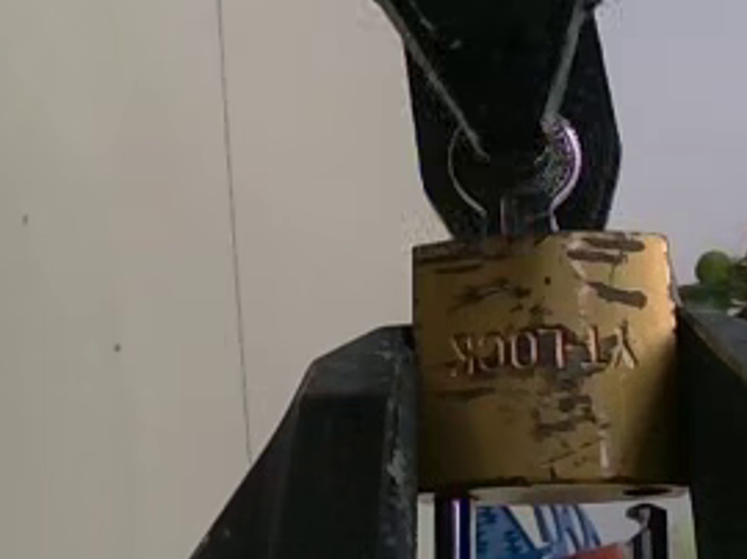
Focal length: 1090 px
- the brass padlock measured width: 2 centimeters.
- the brass padlock depth value: 9 centimeters.
